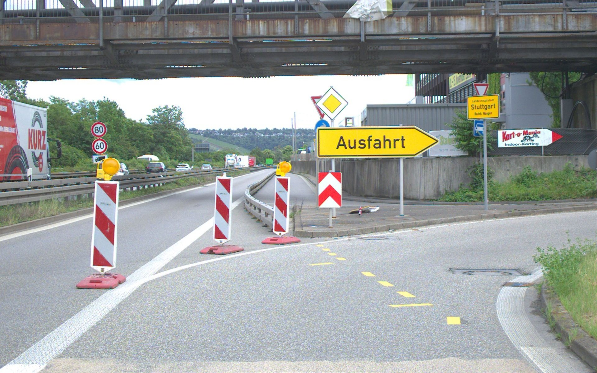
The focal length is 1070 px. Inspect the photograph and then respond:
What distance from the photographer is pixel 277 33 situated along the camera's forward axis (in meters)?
40.5

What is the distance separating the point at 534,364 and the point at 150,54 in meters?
36.5

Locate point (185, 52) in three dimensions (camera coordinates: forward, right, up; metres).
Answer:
(45.37, -4.74, 5.52)

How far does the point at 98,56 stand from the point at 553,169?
736 inches

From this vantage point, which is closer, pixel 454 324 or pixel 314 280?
pixel 454 324

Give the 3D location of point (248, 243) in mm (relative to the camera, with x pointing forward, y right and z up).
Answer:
(20175, -900, -1139)

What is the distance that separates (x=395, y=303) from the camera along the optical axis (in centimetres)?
1176

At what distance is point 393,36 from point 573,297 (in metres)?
30.6

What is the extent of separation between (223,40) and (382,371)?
3507cm

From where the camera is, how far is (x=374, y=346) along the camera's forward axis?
29.6 ft

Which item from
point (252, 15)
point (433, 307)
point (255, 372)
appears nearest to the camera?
point (255, 372)

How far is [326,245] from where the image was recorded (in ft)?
63.7

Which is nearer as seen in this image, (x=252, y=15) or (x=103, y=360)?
(x=103, y=360)

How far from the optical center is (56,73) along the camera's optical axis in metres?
47.6

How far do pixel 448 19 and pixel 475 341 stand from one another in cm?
3180

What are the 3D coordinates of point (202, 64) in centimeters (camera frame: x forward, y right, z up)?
(4326, -381, 475)

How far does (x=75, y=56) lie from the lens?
43.6 meters

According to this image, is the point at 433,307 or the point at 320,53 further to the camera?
the point at 320,53

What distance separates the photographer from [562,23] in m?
39.5

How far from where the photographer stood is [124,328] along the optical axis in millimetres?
9857

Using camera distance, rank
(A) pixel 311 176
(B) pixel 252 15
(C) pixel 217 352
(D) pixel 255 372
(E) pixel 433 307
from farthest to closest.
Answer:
(B) pixel 252 15
(A) pixel 311 176
(E) pixel 433 307
(C) pixel 217 352
(D) pixel 255 372

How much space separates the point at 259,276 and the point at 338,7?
32355 mm

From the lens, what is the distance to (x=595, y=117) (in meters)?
44.1
